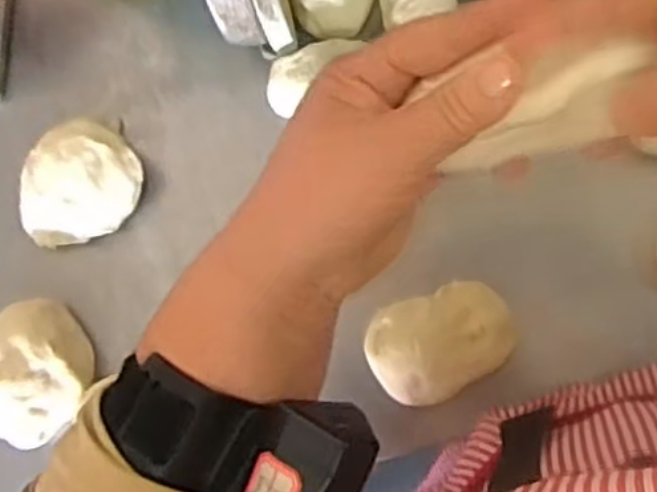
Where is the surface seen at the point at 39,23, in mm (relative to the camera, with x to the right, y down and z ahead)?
(-204, -162, 630)

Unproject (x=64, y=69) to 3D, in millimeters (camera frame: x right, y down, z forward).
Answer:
(-184, -127, 622)

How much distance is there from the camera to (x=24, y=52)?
2.053ft

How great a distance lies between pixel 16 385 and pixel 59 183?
126 millimetres

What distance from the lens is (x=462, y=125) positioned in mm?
276

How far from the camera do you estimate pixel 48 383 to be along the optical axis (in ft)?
1.769

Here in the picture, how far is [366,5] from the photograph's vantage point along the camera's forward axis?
22.38 inches

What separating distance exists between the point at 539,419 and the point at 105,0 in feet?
1.421

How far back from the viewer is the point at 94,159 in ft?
1.833

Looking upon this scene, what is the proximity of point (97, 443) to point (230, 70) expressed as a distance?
1.140 feet

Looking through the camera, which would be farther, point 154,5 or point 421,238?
point 421,238

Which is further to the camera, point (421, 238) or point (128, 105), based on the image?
point (421, 238)

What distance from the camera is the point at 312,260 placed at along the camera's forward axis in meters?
0.289

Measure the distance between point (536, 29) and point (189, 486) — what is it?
0.197m

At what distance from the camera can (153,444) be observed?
0.300 meters

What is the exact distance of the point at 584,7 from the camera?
10.58 inches

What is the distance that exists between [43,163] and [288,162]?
1.059 ft

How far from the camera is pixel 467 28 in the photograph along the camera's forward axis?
0.296 metres

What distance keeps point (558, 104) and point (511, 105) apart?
0.058ft

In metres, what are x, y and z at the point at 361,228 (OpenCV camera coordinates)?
(0.012, -0.006, 0.287)
